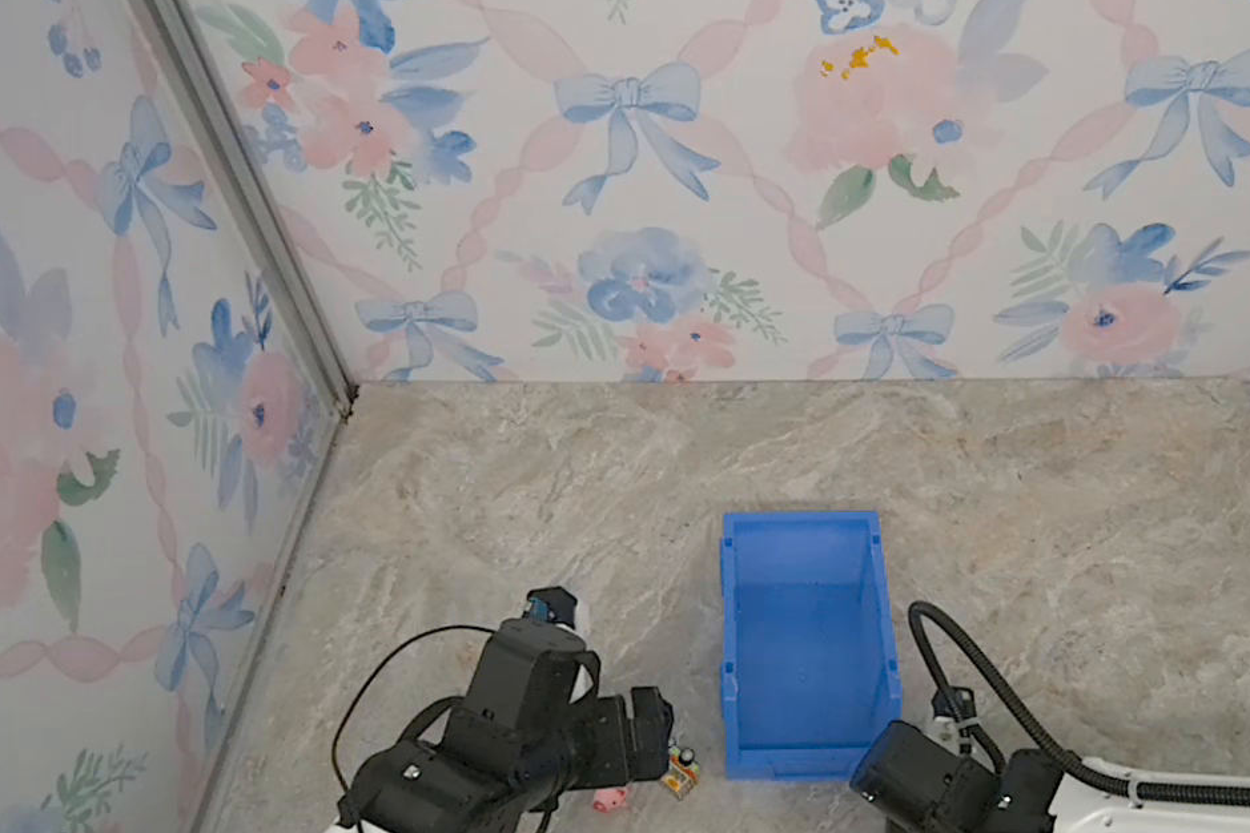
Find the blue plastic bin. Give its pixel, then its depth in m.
(810, 667), 0.996 m
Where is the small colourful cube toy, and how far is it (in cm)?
(682, 775), 89.3 cm
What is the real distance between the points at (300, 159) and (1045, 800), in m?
0.930
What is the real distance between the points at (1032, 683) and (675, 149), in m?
0.645
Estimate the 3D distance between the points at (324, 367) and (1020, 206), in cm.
83.2
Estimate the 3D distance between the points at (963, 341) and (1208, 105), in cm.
36.3
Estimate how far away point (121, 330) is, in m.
0.848
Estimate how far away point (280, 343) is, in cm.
114.0
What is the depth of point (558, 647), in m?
0.619
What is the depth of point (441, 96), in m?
0.969
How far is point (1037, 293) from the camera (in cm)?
115.2
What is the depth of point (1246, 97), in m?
0.969
